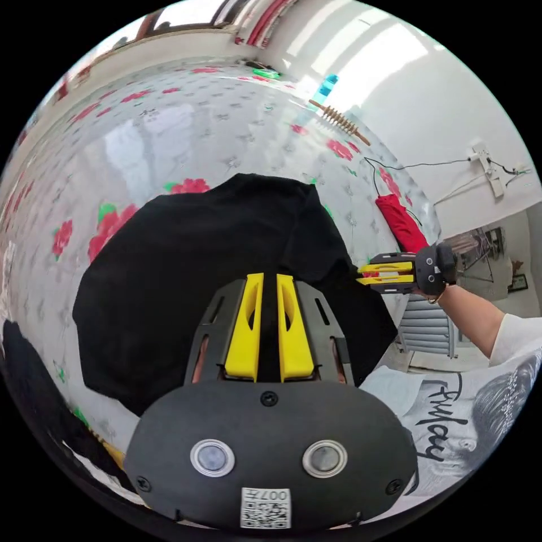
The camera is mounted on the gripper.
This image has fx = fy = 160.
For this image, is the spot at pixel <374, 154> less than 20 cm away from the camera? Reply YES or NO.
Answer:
NO
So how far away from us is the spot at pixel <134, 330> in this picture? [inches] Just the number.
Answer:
6.4
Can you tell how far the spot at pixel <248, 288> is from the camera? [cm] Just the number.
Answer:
10.4
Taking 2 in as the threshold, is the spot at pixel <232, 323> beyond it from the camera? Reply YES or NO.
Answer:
YES
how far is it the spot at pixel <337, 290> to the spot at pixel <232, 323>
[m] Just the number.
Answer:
0.256
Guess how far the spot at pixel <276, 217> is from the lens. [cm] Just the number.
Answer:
27.3
